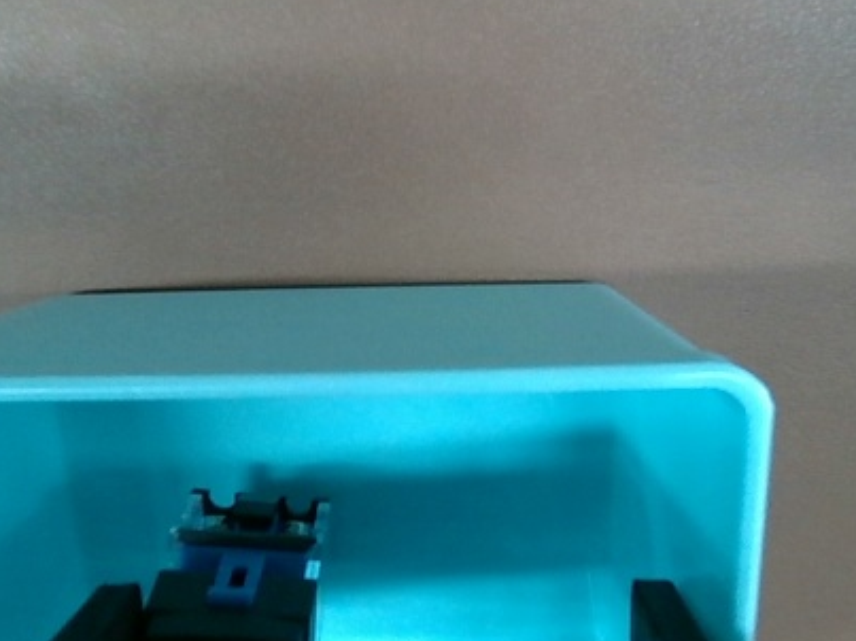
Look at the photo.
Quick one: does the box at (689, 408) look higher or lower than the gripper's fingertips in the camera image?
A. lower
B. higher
B. higher
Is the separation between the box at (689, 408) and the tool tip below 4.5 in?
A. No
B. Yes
B. Yes
